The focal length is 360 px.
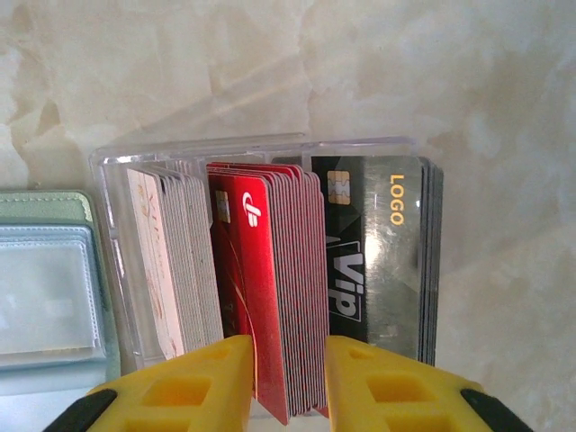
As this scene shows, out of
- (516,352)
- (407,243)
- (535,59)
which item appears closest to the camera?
(407,243)

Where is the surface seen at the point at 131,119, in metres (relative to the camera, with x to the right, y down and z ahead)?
(-0.067, -0.043, 0.151)

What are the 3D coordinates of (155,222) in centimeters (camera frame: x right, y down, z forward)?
(-4.3, 0.1, 11.3)

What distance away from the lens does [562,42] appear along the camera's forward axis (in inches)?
6.94

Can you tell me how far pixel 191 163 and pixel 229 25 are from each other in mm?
76

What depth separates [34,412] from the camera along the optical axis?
0.529 ft

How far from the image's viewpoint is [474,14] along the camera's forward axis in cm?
16.6

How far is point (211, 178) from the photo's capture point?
0.12 meters

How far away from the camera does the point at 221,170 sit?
0.12 m

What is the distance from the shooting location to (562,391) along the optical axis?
23.4 cm

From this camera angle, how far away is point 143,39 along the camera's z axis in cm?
14.5

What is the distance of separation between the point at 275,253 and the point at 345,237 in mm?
26

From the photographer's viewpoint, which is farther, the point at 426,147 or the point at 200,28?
the point at 426,147

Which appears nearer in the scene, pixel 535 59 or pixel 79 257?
pixel 79 257

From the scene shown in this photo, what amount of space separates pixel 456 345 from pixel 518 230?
7.6 cm

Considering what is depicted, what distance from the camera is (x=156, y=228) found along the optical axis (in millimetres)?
114

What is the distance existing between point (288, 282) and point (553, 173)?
17.4 cm
